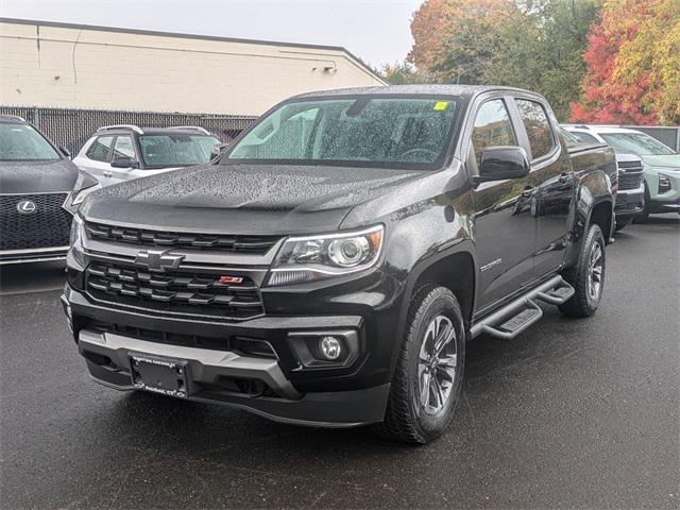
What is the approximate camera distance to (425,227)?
3689 mm

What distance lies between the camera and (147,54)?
1136 inches

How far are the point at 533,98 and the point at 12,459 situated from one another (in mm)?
4434

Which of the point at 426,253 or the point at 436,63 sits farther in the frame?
the point at 436,63

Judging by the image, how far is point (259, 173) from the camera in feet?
14.1

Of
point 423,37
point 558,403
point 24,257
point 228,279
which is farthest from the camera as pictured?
point 423,37

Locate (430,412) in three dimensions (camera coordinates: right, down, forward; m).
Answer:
(0.47, 0.82, 3.83)

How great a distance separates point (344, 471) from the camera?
3559 mm

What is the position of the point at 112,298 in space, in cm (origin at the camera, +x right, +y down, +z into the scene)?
(-112, 21, 362)

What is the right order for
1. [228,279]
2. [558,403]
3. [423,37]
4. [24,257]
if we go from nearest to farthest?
[228,279] → [558,403] → [24,257] → [423,37]

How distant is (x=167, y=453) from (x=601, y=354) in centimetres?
331

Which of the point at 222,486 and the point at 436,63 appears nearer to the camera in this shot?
the point at 222,486

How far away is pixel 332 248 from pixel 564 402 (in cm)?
207

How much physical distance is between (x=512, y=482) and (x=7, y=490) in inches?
91.4

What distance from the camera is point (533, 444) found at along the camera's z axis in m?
3.87

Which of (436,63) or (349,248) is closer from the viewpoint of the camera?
(349,248)

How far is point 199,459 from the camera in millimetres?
3680

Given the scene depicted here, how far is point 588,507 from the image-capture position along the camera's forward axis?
3.24 metres

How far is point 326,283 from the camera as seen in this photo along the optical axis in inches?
128

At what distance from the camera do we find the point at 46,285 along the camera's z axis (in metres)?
7.84

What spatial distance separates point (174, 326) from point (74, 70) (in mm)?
26907

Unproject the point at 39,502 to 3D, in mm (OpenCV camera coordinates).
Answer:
(-1325, 1091, 3264)

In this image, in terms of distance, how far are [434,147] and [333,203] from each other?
115cm
